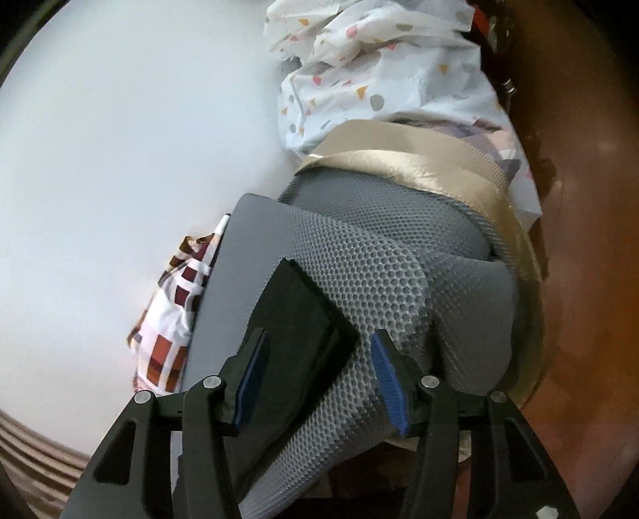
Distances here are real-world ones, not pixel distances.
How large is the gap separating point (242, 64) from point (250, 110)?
0.557 feet

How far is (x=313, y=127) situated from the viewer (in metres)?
0.49

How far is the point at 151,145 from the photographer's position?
19.92 inches

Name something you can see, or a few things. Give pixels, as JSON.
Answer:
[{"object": "pants", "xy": [296, 319]}, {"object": "mat", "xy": [380, 272]}, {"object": "beige strap", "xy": [419, 164]}]

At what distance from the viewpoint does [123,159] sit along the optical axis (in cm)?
47.7

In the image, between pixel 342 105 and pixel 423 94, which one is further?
pixel 342 105

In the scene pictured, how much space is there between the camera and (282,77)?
58.9cm

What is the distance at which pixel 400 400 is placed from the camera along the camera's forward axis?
70 millimetres

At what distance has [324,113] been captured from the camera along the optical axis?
45.7 centimetres

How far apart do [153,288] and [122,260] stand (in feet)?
0.44

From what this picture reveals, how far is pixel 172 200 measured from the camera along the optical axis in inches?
23.05

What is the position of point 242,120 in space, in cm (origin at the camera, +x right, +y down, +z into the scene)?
(-22.0, -43.2, 59.5)

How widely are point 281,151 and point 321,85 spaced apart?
27.0 centimetres

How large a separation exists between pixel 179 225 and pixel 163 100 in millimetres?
388

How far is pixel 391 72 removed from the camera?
0.927ft

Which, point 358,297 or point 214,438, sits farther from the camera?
point 358,297

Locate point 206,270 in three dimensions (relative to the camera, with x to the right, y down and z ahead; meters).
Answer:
(-0.269, 0.002, 0.547)

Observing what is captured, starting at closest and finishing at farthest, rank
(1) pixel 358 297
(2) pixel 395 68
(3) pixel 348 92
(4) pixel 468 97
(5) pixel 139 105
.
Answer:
(1) pixel 358 297, (4) pixel 468 97, (2) pixel 395 68, (3) pixel 348 92, (5) pixel 139 105
